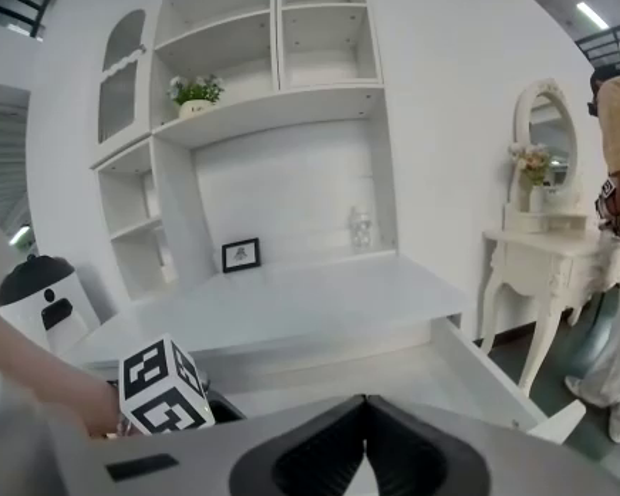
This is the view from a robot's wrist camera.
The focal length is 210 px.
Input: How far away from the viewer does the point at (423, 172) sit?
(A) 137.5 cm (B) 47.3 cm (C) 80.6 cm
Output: C
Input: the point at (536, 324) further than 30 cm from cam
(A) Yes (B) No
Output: A
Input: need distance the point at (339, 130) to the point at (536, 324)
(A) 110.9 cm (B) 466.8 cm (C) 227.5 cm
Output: A
